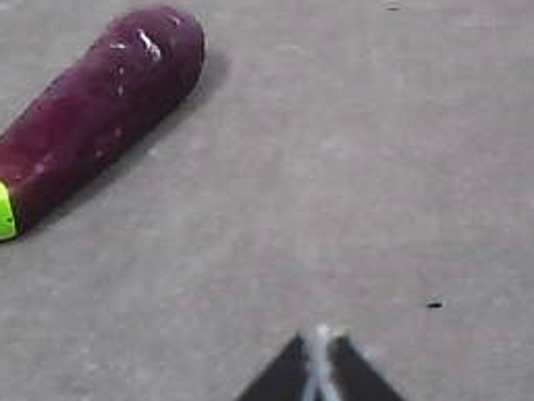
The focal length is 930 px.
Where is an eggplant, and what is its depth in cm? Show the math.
Location: (136, 73)
Edge pixels: (30, 104), (99, 173)
Apparent size = sqrt((99 - 30)^2 + (173 - 104)^2) = 98 px
Real size: about 3.7 cm
Distance = focal length * real size / apparent size = 930 * 3.7 / 98 = 35.1 cm
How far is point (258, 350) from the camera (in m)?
0.297
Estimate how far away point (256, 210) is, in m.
0.359
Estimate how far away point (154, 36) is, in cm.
40.2
